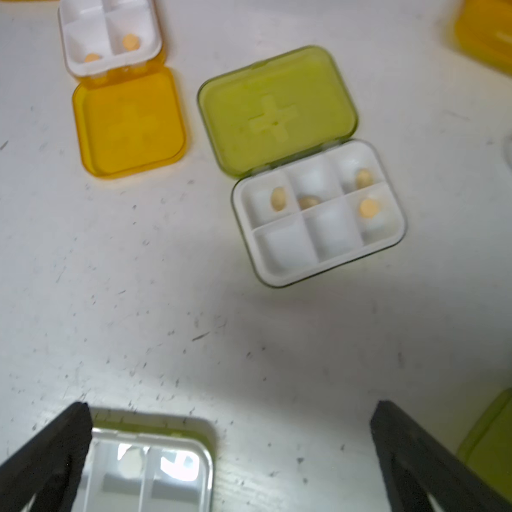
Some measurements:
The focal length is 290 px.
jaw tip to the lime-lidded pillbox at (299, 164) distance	15.0 cm
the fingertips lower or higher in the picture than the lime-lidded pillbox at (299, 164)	lower
